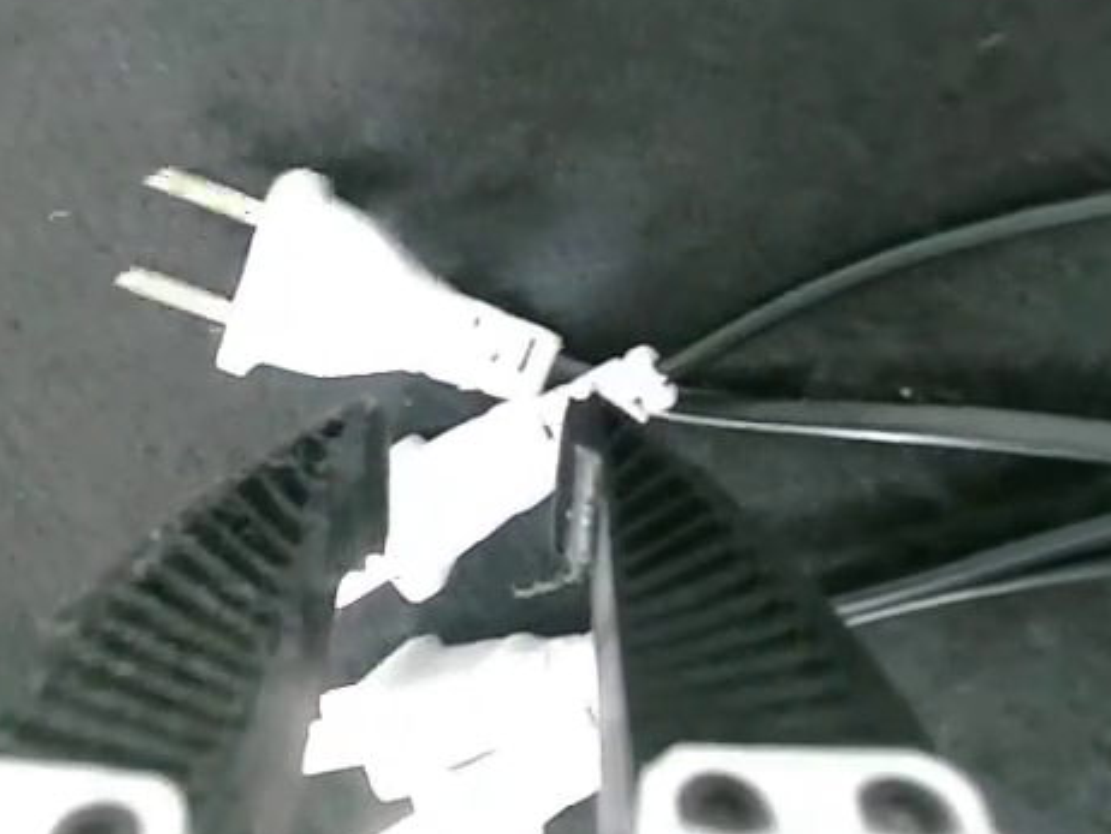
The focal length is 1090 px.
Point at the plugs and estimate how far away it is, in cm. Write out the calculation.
Location: (345, 299)
Endpoints: (333, 377), (348, 202)
Span in pixels = √((348 - 333)² + (377 - 202)²) = 176 px
True span ≈ 2.3 cm
Depth = focal length × true span / span in pixels = 1090 × 2.3 / 176 = 14.2 cm
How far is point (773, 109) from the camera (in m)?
0.12
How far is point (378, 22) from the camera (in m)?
0.13
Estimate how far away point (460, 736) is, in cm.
15.3
